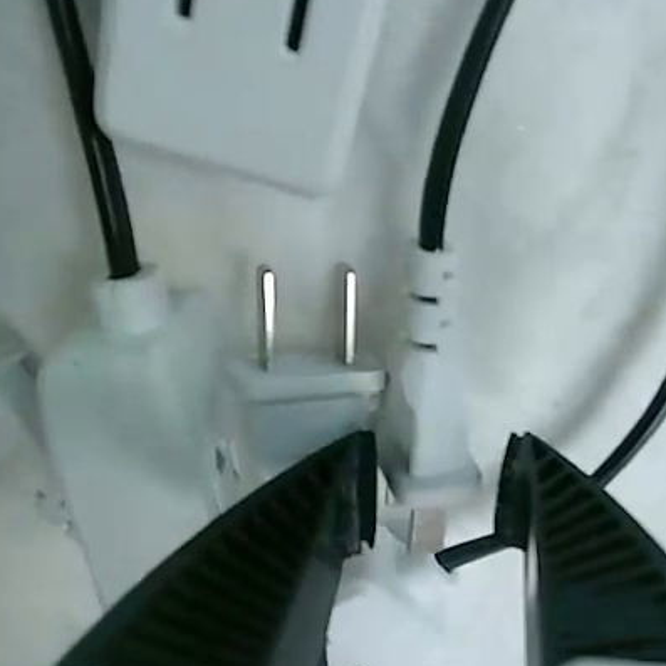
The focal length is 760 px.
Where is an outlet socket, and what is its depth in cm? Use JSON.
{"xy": [244, 57], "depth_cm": 8.4}
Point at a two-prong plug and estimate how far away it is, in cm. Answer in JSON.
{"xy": [302, 373], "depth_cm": 11.9}
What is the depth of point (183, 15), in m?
0.08
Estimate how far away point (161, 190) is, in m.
0.12
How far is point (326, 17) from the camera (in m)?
0.08
